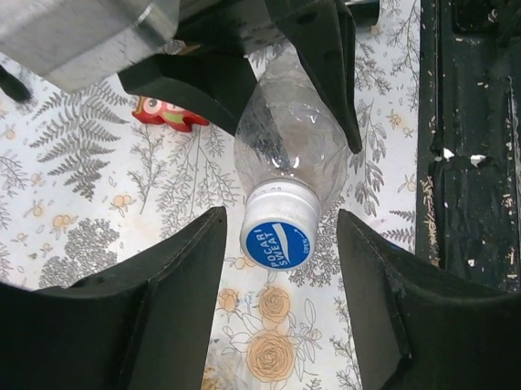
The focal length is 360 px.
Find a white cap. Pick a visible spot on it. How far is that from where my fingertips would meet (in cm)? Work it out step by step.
Where the fingertips would meet: pixel (281, 217), depth: about 14.9 cm
White cap: pixel (283, 208), depth: about 13.5 cm
Ahead = object depth - fingertip depth = 13.5 - 14.9 = -1.4 cm
Right of the fingertips: about 0.1 cm
Down from the fingertips: about -0.5 cm
Distance = sqrt(ahead^2 + right^2 + down^2) = sqrt((-1.4)^2 + 0.1^2 + (-0.5)^2) = 1.5 cm
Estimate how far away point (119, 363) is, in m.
0.061
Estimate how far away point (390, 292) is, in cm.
7.4
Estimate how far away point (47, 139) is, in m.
0.351
